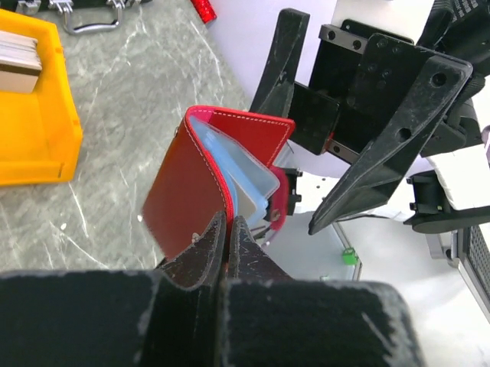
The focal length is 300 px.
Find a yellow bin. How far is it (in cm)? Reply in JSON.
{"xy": [38, 145], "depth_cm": 37.4}
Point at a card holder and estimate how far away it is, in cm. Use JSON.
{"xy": [187, 199], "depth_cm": 16.4}
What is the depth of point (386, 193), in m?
0.212
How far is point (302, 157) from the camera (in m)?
0.831
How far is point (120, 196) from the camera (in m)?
0.443
